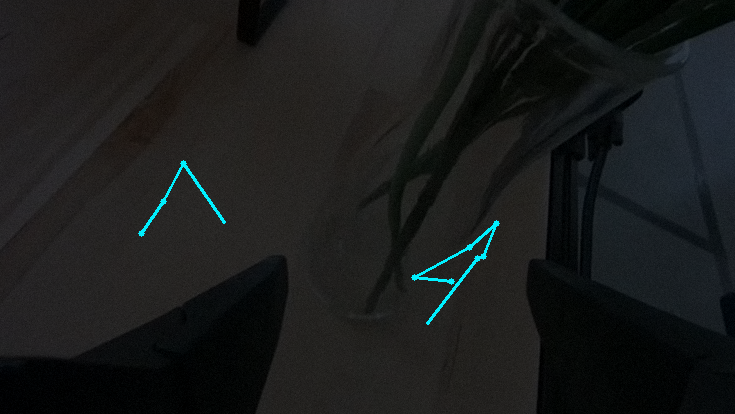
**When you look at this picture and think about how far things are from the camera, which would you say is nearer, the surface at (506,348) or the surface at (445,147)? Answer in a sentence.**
Between the surface at (506,348) and the surface at (445,147), the one more in the foreground is the surface at (445,147).

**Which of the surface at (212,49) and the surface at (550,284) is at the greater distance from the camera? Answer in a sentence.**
Given the surface at (212,49) and the surface at (550,284), the farther one from the lens is the surface at (212,49).

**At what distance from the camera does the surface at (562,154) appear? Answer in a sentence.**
From where the picture was taken, the surface at (562,154) is about 27.8 centimeters away.

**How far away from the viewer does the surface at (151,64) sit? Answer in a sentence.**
The photo places the surface at (151,64) at a depth of 20.6 centimeters.

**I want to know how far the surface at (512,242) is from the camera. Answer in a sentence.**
The estimated depth of the surface at (512,242) from the camera is 22.9 centimeters.

